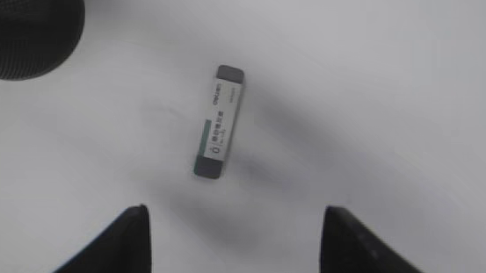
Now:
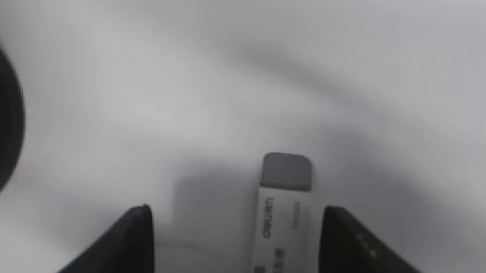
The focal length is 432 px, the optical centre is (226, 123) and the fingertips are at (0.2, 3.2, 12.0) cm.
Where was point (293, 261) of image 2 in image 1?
[227, 119]
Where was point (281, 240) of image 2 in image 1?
[222, 107]
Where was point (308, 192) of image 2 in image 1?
[239, 84]
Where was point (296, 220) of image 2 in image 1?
[232, 97]
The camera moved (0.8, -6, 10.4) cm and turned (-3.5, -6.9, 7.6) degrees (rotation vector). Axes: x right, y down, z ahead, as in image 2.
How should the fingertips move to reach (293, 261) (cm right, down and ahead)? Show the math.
Match in image 1: (227, 119)
Lens distortion: small
Corrected for the turn = (227, 119) rotated by (3.5, 6.9, -7.6) degrees = (277, 89)
Disparity in y = 89 − 261 = -172 px
Pixels from centre = 89 − 123 = -34 px
Depth = (focal length × move down − pixels from centre × move ahead) ÷ disparity = (432 × (-6) − (-34) × 10.4) ÷ (-172) = (-2592 − (-353.6)) ÷ (-172) = -2238.4 ÷ (-172) = 13.0 cm
Right of the camera = (x − centre x) × depth ÷ focal length = (293 − 226) × 13.0 ÷ 432 = 2.0 cm
Down from the camera = (y − centre y) × depth ÷ focal length = (261 − 123) × 13.0 ÷ 432 = 4.2 cm
From the fingertips = (right, down, depth) − fingertips = (2.0, 4.2, 13.0) − (0.2, 3.2, 12.0) = (1.8, 1.0, 1.0) cm
Between the fingers? maybe
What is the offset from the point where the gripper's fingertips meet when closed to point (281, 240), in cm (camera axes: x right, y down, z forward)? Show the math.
Match in image 1: (222, 107)
Lens distortion: small
Corrected for the turn = (222, 107) rotated by (3.5, 6.9, -7.6) degrees = (270, 78)
Disparity in y = 78 − 240 = -162 px
Pixels from centre = 78 − 123 = -45 px
Depth = (focal length × move down − pixels from centre × move ahead) ÷ disparity = (432 × (-6) − (-45) × 10.4) ÷ (-162) = (-2592 − (-468)) ÷ (-162) = -2124 ÷ (-162) = 13.1 cm
Right of the camera = (x − centre x) × depth ÷ focal length = (281 − 226) × 13.1 ÷ 432 = 1.7 cm
Down from the camera = (y − centre y) × depth ÷ focal length = (240 − 123) × 13.1 ÷ 432 = 3.5 cm
From the fingertips = (right, down, depth) − fingertips = (1.7, 3.5, 13.1) − (0.2, 3.2, 12.0) = (1.5, 0.3, 1.1) cm
Between the fingers? maybe
